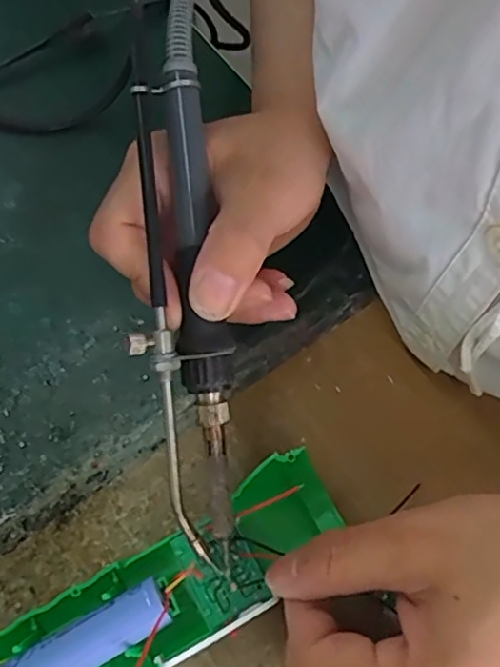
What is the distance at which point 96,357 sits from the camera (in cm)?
30.4

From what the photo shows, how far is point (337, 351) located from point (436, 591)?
131mm

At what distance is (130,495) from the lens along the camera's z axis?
27.2 cm

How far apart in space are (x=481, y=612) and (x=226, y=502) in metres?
0.091

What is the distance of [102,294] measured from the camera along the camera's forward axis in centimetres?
31.4

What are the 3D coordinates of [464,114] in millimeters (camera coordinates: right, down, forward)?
(69, -70, 193)

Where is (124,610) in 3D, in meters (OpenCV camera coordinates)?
(-0.045, 0.100, 0.227)

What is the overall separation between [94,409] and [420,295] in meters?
0.158

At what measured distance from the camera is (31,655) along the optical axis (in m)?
0.223

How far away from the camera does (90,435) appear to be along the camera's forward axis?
0.288 m

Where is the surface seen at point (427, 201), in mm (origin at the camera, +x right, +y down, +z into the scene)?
(65, -48, 222)

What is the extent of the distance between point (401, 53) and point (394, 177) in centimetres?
4.3

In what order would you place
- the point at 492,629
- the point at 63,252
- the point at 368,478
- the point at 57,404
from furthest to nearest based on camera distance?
the point at 63,252 → the point at 57,404 → the point at 368,478 → the point at 492,629

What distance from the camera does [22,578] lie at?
0.847 ft

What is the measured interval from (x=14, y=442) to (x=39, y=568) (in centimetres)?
5.8

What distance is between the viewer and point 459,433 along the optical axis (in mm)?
277

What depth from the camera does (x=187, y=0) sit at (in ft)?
0.731

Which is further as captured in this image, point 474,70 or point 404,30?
point 404,30

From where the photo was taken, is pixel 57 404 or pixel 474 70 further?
pixel 57 404

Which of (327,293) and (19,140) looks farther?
(19,140)

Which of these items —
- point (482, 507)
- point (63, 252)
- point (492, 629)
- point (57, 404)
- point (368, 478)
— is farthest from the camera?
point (63, 252)

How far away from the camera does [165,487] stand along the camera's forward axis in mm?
273

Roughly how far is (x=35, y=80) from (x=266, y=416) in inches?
9.92
